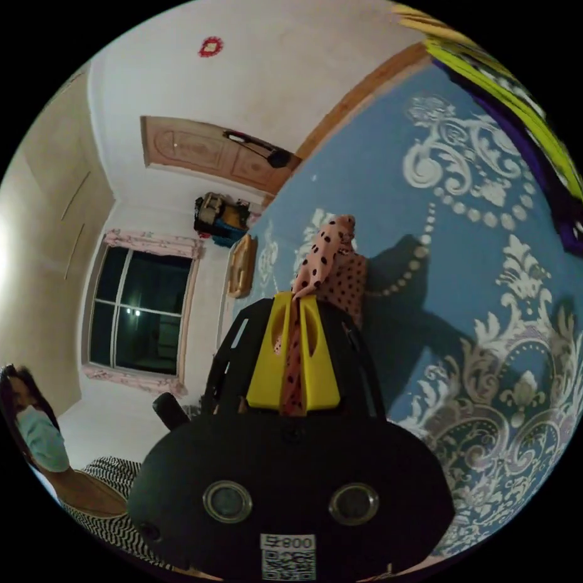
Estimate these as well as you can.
The surface at (376, 328) appears at a camera distance of 0.29 m.
From the lens, the surface at (158, 252) is about 3.03 m away.
The camera's distance to the surface at (388, 302) comes out to 0.28 m.
The real-world distance between the surface at (156, 346) and the surface at (376, 328) is approximately 4.25 m.
The 3D distance between the surface at (170, 304) and the surface at (174, 359) comes to 1.22 m.
The surface at (388, 302) lies at a distance from the surface at (158, 252) of about 4.14 m.
The depth of the surface at (156, 346) is 3.01 m.
